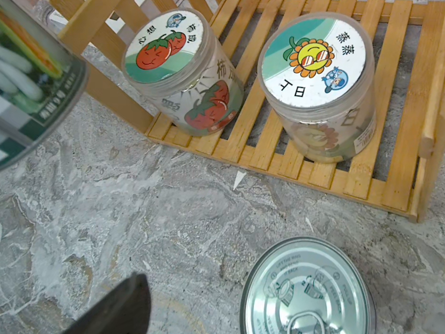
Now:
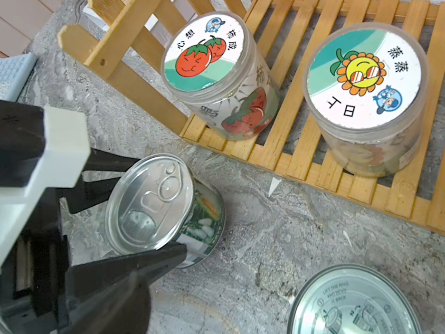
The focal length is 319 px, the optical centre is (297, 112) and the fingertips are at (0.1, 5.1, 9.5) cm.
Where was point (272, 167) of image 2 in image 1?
[236, 160]
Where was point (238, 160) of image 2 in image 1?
[203, 156]
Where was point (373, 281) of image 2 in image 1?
[324, 252]
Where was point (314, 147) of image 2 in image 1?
[276, 139]
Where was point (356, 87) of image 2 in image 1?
[306, 70]
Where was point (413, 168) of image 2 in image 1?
[369, 153]
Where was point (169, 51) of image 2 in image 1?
[130, 46]
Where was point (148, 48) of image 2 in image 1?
[110, 45]
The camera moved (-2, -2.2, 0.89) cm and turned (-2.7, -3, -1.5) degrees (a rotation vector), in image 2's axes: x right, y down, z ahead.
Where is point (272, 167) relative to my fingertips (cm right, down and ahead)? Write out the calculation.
Same point in image 1: (236, 160)
Lens distortion: small
With the camera's turn undone = (236, 160) rotated by (2.7, 3, 1.5) degrees = (252, 143)
Disparity in y = 143 - 167 = -24 px
Pixels from centre = 143 - 112 = 31 px
Depth = (focal length * move down - pixels from centre * move ahead) / disparity = (319 * (-2.2) - 31 * 0.89) / (-24) = (-701.8 - 27.59) / (-24) = -729.39 / (-24) = 30.4 cm
Right of the camera ~ -2.4 cm
Down from the camera ~ 5.0 cm
From the fingertips = (right, down, depth) - fingertips = (-2.4, 5.0, 30.4) - (0.1, 5.1, 9.5) = (-2.5, -0.1, 20.9) cm
If I closed now, would that point be between the fingertips? no
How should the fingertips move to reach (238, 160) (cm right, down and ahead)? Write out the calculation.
Same point in image 1: (203, 156)
Lens distortion: small
With the camera's turn undone = (203, 156) rotated by (2.7, 3, 1.5) degrees = (220, 138)
Disparity in y = 138 - 160 = -22 px
Pixels from centre = 138 - 112 = 26 px
Depth = (focal length * move down - pixels from centre * move ahead) / disparity = (319 * (-2.2) - 26 * 0.89) / (-22) = (-701.8 - 23.14) / (-22) = -724.94 / (-22) = 33.0 cm
Right of the camera ~ -6.1 cm
Down from the camera ~ 4.7 cm
From the fingertips = (right, down, depth) - fingertips = (-6.1, 4.7, 33.0) - (0.1, 5.1, 9.5) = (-6.2, -0.4, 23.5) cm
If I closed now, would that point be between the fingertips? no
